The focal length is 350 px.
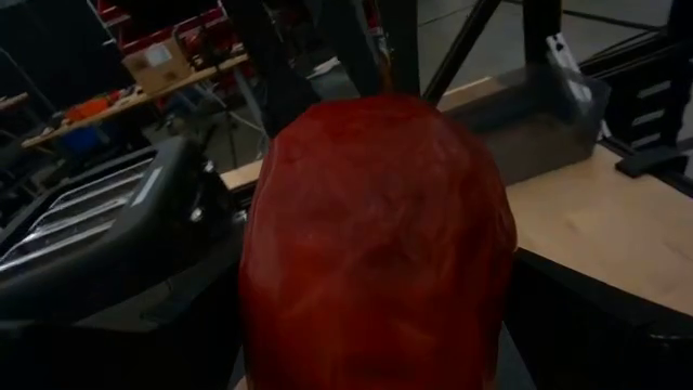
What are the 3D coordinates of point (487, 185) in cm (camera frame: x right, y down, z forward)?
(3.4, -0.3, 8.5)

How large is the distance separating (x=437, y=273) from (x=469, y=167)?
27 mm

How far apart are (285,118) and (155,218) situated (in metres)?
0.224

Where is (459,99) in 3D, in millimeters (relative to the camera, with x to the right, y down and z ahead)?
(159, -142, 502)

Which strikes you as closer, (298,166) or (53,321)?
(298,166)

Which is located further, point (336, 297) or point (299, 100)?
point (299, 100)

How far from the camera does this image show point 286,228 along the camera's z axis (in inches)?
2.99

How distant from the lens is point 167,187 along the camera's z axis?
1.161 feet

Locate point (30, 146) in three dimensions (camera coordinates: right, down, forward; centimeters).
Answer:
(-232.2, -37.7, 253.3)

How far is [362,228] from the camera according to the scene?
0.073 m

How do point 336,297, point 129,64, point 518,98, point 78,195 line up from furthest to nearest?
point 129,64 → point 518,98 → point 78,195 → point 336,297

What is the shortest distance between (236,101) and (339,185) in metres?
3.683

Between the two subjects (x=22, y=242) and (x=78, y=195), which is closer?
(x=22, y=242)

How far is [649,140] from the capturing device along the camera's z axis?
1.832 ft

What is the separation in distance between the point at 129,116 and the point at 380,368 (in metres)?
3.333

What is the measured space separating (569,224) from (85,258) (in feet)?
1.460

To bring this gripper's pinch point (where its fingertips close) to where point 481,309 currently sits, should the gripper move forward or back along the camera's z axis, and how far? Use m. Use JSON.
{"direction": "back", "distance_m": 0.030}

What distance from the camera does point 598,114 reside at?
0.393 meters

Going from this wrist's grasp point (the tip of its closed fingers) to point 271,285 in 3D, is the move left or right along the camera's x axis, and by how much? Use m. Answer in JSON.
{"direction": "left", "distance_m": 0.026}

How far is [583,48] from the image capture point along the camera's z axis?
2.397 metres

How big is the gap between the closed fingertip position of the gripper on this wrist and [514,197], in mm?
347

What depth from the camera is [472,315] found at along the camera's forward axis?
78 mm

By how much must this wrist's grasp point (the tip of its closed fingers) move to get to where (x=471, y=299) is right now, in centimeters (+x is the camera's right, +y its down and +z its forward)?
(1.7, 0.3, -3.2)

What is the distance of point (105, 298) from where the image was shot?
304 millimetres

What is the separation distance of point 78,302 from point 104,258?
0.052m

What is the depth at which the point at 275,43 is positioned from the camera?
445 mm

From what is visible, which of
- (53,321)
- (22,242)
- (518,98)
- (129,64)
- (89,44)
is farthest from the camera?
(89,44)
